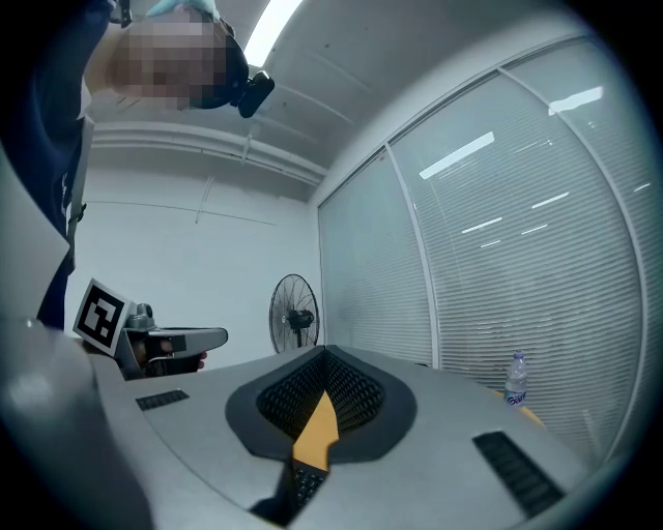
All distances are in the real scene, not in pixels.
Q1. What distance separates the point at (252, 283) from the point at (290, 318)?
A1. Around 1.8 ft.

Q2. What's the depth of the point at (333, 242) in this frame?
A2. About 5.5 ft from the camera.

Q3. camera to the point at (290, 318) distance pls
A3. Roughly 4.2 ft.

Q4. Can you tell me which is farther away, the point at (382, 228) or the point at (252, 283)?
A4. Farther: the point at (252, 283)

